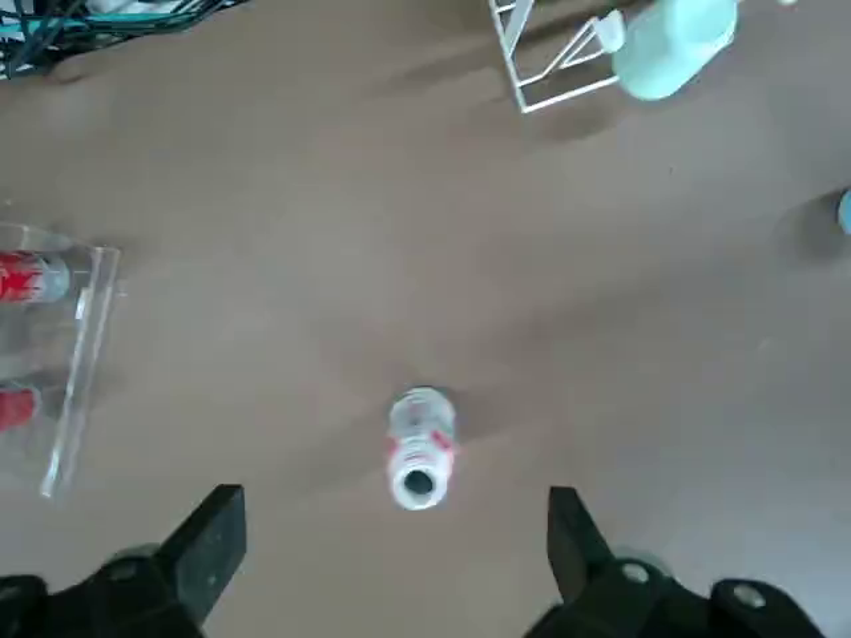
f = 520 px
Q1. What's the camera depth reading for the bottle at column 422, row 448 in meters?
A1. About 0.430 meters from the camera.

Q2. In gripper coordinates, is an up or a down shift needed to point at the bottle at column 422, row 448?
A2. It's down in the gripper's frame.

